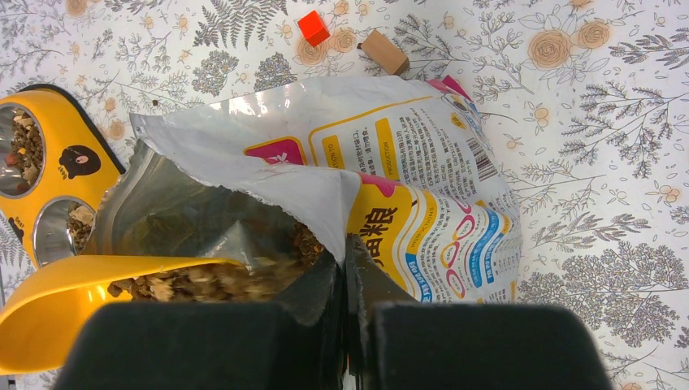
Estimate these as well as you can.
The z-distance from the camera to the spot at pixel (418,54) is 0.395 metres.
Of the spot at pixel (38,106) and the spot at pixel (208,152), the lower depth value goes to the spot at pixel (208,152).
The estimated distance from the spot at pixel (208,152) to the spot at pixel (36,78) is 0.601 metres.
